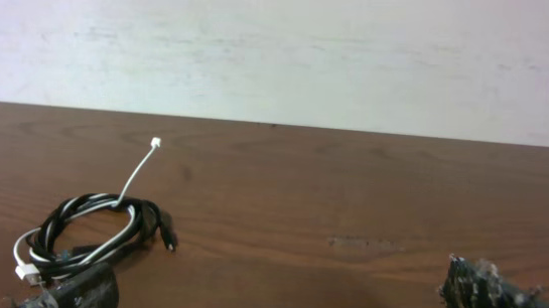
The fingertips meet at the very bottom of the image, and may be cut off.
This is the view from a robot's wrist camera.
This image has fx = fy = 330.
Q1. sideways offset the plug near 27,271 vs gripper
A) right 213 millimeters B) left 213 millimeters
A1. B)

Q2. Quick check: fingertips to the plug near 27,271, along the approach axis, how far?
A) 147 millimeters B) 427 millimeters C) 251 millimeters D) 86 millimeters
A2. A)

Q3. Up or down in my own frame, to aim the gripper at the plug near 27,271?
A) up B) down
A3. B)

